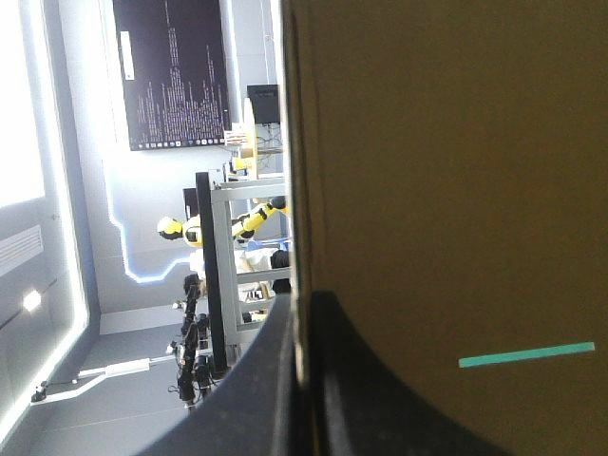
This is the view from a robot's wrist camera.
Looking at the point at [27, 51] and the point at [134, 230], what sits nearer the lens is the point at [27, 51].
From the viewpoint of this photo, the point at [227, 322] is 1.7 m away.
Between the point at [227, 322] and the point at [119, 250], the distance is 3.7 m.
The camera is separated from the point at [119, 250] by 5.0 m.
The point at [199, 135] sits 4.9 m from the camera.
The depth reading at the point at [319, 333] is 0.1 m.
